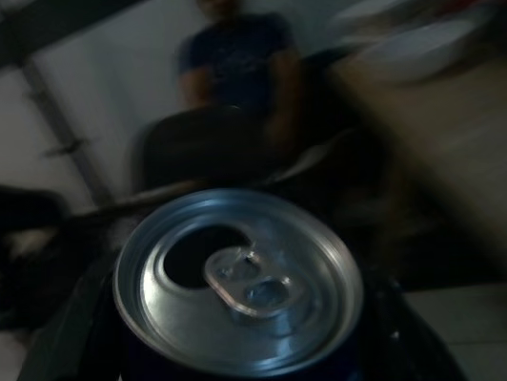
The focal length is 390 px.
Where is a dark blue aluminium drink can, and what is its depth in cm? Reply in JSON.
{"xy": [239, 292], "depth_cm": 7.1}
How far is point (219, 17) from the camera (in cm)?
110.9
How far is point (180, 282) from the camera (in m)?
0.077
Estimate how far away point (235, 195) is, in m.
0.090
